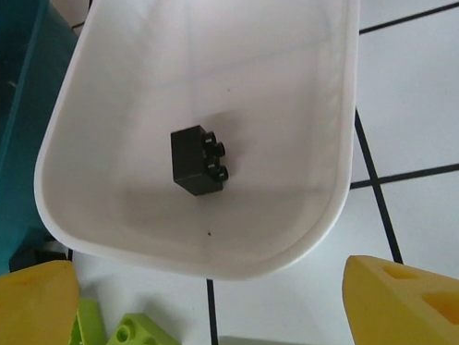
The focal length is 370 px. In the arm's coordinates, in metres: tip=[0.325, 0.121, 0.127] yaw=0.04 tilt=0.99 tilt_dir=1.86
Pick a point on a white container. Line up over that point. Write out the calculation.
White container: at (274, 29)
Spot straight below the gripper: (287, 305)
Error right in the image ≈ 0.014 m (measured parallel to the ground, though from here the point appears left of the landing spot)
Error up in the image ≈ 0.179 m
Image right, in the arm's axes = (cos(yaw), sin(yaw)) = (cos(0.04), sin(0.04)) = (0.999, 0.040)
Image up, in the arm's axes = (-sin(yaw), cos(yaw)) = (-0.040, 0.999)
Move = error right · image right + error up · image up = 0.014 · (0.999, 0.040) + 0.179 · (-0.040, 0.999) = (0.007, 0.179) m
New position = tip + move = (0.325, 0.121) + (0.007, 0.179) = (0.332, 0.300) m
Length of the move = √(0.007² + 0.179²) = 0.179 m
Lined up already (within 0.02 m)? 0.179 ≥ 0.02, so no
